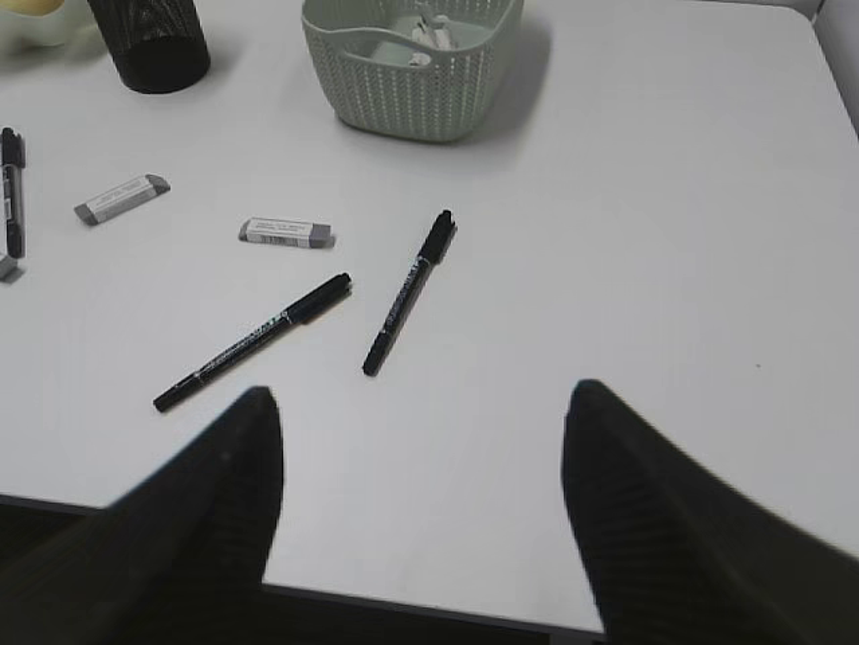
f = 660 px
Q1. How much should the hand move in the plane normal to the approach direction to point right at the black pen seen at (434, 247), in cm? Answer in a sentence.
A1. To center the black pen seen at (434, 247) on the tool axis, the gripper moves 1.1 cm to the right and 7.9 cm down.

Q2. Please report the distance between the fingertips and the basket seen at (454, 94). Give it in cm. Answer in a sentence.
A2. The straight-line distance between the gripper tips and the basket seen at (454, 94) is 38.8 cm.

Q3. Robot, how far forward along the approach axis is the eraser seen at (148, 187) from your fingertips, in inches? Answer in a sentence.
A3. Depth-wise, along the approach, the eraser seen at (148, 187) lies in front of the fingers by 14.7 in.

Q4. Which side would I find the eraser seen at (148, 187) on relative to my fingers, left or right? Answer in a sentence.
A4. Measured against the claw, the eraser seen at (148, 187) lies left.

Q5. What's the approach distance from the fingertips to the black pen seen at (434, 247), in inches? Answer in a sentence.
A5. The along-axis distance from the fingertips to the black pen seen at (434, 247) works out to 12.4 in.

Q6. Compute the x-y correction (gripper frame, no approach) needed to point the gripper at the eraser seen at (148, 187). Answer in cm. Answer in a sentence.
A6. Aligning the claw with the eraser seen at (148, 187) in the gripper's frame takes 19.3 cm to the left and 5.2 cm down.

